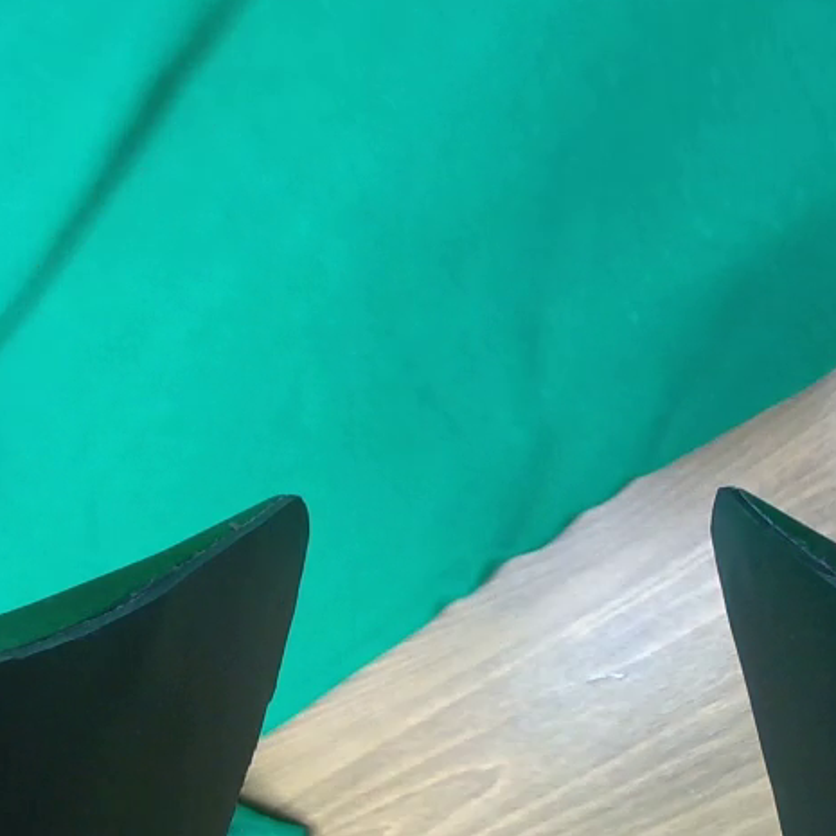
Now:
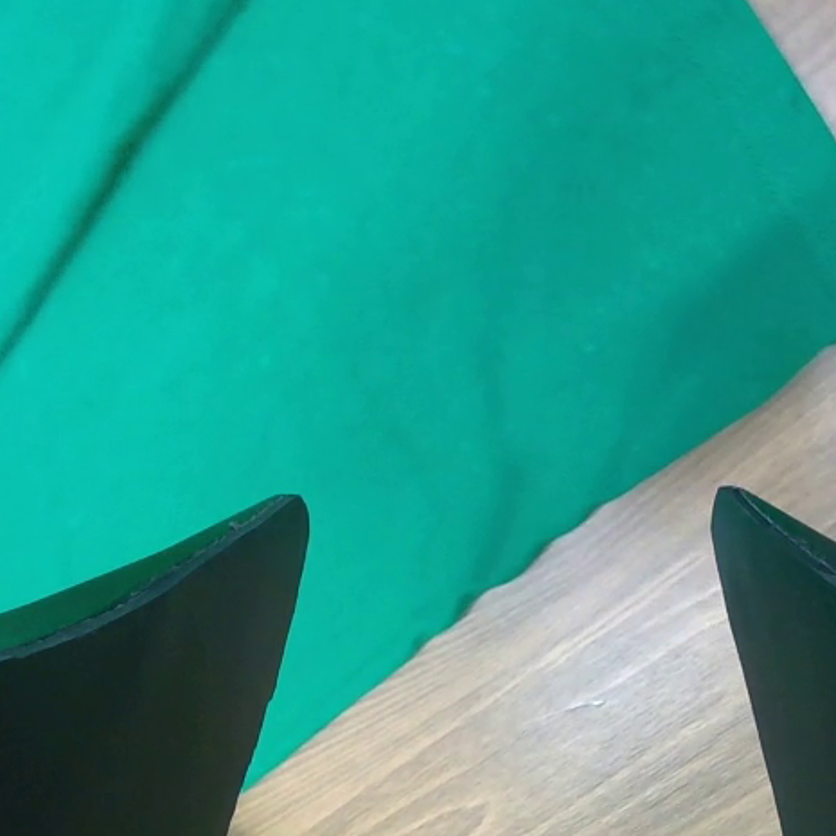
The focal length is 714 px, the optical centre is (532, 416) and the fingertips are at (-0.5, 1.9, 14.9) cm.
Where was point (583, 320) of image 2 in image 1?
[630, 288]
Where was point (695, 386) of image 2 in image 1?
[743, 362]
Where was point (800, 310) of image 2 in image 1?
out of view
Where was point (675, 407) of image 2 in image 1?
[721, 381]
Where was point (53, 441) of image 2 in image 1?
[82, 383]
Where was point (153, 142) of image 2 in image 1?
[191, 78]
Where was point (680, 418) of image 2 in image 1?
[726, 393]
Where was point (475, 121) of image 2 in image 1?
[528, 73]
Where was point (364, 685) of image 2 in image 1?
[383, 644]
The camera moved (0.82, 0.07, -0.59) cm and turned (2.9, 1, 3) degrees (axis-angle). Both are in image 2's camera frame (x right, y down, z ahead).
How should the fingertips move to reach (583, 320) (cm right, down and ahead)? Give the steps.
Match in image 1: (630, 288)
Lens distortion: small
Without the rotation = (630, 288) rotated by (-2.9, -1, -3) degrees = (611, 321)
Shift in x = 611 − 583 = 28 px
Pixels from centre = 611 − 532 = 79 px
Depth = (focal length × move right − pixels from centre × move ahead) / shift = (714 × 0.82 − 79 × (-0.59)) / 28 = (585.48 − (-46.61)) / 28 = 632.09 / 28 = 22.6 cm
Right of the camera = (x − centre x) × depth / focal length = (583 − 532) × 22.6 / 714 = 1.6 cm
Down from the camera = (y − centre y) × depth / focal length = (320 − 416) × 22.6 / 714 = -3.0 cm
Offset = (right, down, depth) − fingertips = (1.6, -3.0, 22.6) − (-0.5, 1.9, 14.9) = (2.1, -4.9, 7.7) cm
Between the fingers? no
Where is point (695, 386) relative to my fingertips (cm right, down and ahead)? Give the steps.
Match in image 1: (743, 362)
Lens distortion: small
Without the rotation = (743, 362) rotated by (-2.9, -1, -3) degrees = (727, 388)
Shift in x = 727 − 695 = 32 px
Pixels from centre = 727 − 532 = 195 px
Depth = (focal length × move right − pixels from centre × move ahead) / shift = (714 × 0.82 − 195 × (-0.59)) / 32 = (585.48 − (-115.05)) / 32 = 700.53 / 32 = 21.9 cm
Right of the camera = (x − centre x) × depth / focal length = (695 − 532) × 21.9 / 714 = 5.0 cm
Down from the camera = (y − centre y) × depth / focal length = (386 − 416) × 21.9 / 714 = -0.9 cm
Offset = (right, down, depth) − fingertips = (5.0, -0.9, 21.9) − (-0.5, 1.9, 14.9) = (5.5, -2.8, 7.0) cm
Between the fingers? no
